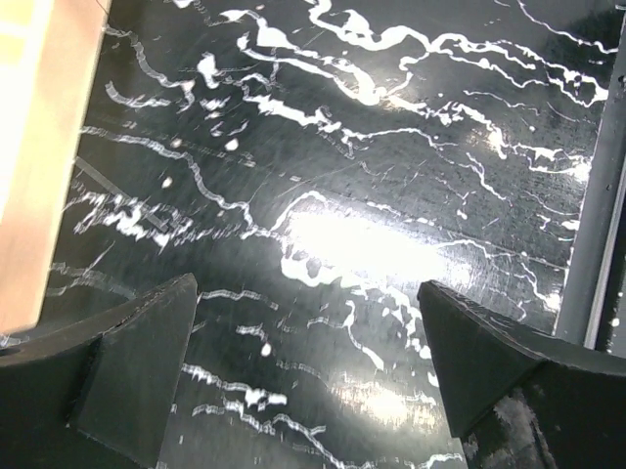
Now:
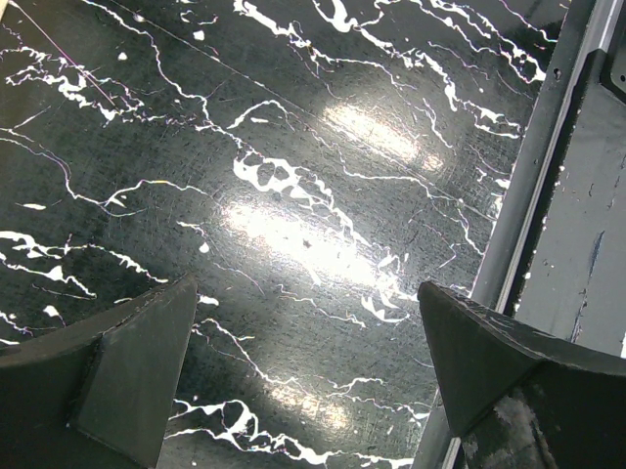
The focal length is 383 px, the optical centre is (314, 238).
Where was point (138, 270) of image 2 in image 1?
[209, 380]
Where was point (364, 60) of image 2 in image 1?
[397, 128]
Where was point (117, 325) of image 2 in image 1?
on the gripper
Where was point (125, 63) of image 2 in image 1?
[170, 188]
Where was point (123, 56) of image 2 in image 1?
[167, 182]
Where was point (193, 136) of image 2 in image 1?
[239, 245]
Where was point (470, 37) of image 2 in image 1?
[512, 73]
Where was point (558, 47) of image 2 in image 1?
[620, 53]
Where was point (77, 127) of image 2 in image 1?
[137, 259]
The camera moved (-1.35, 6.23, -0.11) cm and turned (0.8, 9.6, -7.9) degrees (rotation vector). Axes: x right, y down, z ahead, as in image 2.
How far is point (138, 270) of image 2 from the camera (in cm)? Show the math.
Same point in image 1: (209, 380)
Lens distortion: small
Corrected for the turn = (209, 380) rotated by (-0.8, -9.6, 7.9) degrees = (114, 374)
Shift in y = 374 − 270 = 104 px
Pixels from centre = 374 − 238 = 136 px
Depth = (focal length × move down − pixels from centre × move ahead) / shift = (383 × 6.23 − 136 × (-0.11)) / 104 = (2386.09 − (-14.96)) / 104 = 2401.05 / 104 = 23.1 cm
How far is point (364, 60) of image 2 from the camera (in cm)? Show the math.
Same point in image 1: (397, 128)
Lens distortion: small
Corrected for the turn = (397, 128) rotated by (-0.8, -9.6, 7.9) degrees = (345, 144)
Shift in y = 144 − 60 = 84 px
Pixels from centre = 144 − 238 = -94 px
Depth = (focal length × move down − pixels from centre × move ahead) / shift = (383 × 6.23 − (-94) × (-0.11)) / 84 = (2386.09 − 10.34) / 84 = 2375.75 / 84 = 28.3 cm
